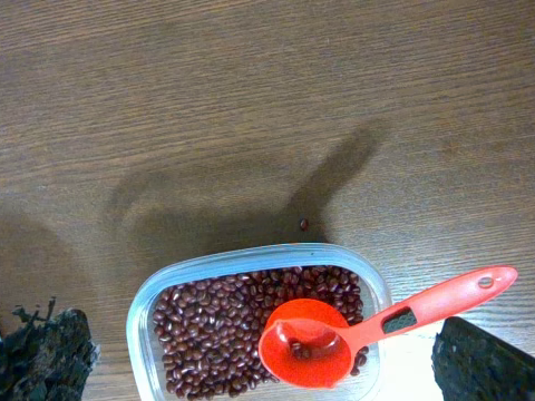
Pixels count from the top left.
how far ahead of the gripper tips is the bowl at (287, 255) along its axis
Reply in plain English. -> Roughly 10.7 cm ahead of the tips.
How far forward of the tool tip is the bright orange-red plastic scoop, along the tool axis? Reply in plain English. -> Something like 11.2 cm.
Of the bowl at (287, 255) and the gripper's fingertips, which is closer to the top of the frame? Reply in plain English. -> The bowl at (287, 255) is nearer the top of the frame than the gripper's fingertips.
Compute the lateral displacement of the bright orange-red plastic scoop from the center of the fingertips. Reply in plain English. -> From here, 2.4 cm to the right.
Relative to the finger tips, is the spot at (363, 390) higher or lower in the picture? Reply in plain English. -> In the picture, the spot at (363, 390) appears lower than the finger tips.
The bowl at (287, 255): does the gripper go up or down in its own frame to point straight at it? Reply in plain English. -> It's down.
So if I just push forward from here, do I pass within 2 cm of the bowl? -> No
